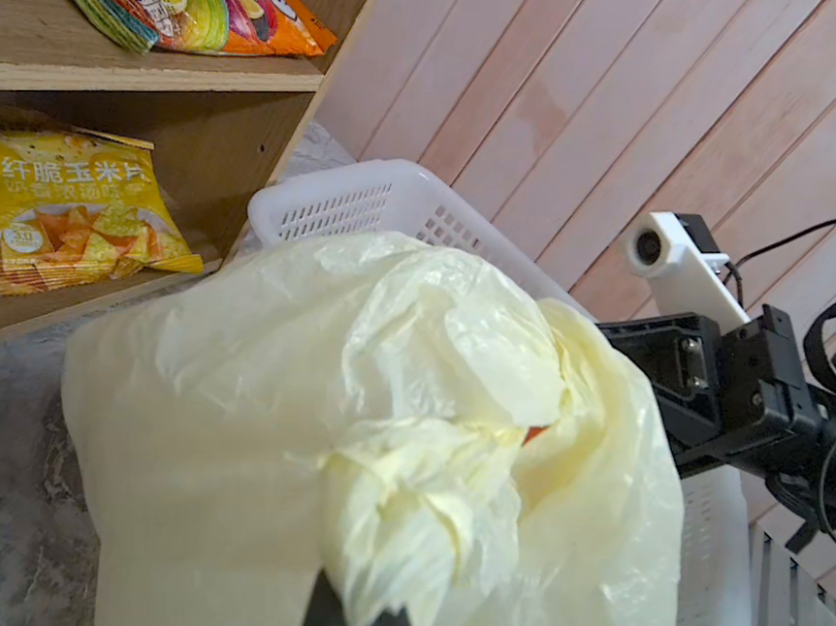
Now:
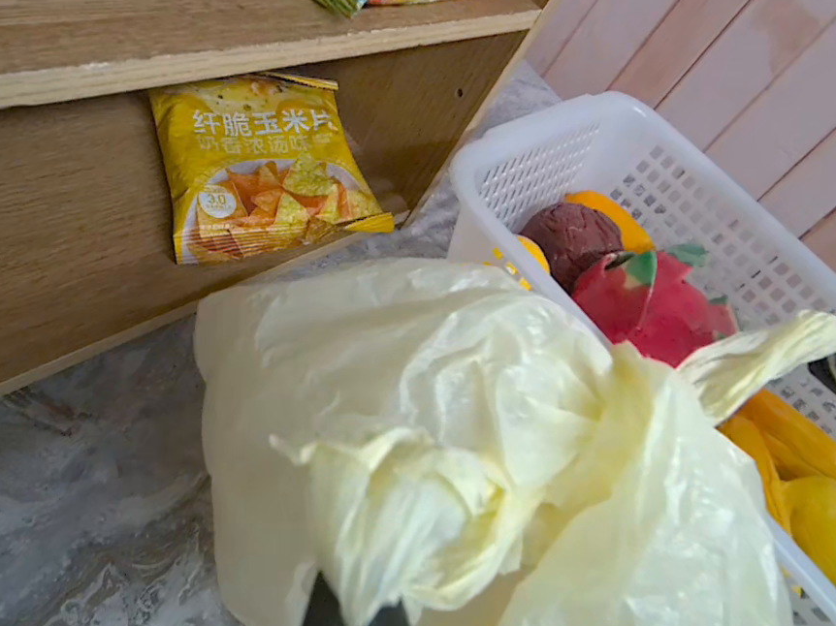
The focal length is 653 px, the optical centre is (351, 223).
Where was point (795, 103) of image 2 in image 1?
[555, 178]
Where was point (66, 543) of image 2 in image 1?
out of view
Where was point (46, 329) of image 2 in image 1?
out of view
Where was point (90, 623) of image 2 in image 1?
out of view
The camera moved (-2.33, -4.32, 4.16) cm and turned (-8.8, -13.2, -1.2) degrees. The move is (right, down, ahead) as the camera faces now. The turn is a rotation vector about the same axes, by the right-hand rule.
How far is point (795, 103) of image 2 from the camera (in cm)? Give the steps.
Match in image 1: (555, 178)
Lens distortion: small
With the camera's turn undone = (555, 178) rotated by (8.8, 13.2, 1.2) degrees = (746, 71)
Disparity in x = 746 - 795 = -49 px
Pixels from centre = 746 - 351 = 395 px
Depth = (focal length × move right - pixels from centre × move ahead) / disparity = (653 × (-2.33) - 395 × 4.16) / (-49) = (-1521.49 - 1643.2) / (-49) = -3164.69 / (-49) = 64.6 cm
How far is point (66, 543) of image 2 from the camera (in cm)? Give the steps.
Match in image 1: out of view, so can't triangulate
Depth by eye ≈ 26.2 cm
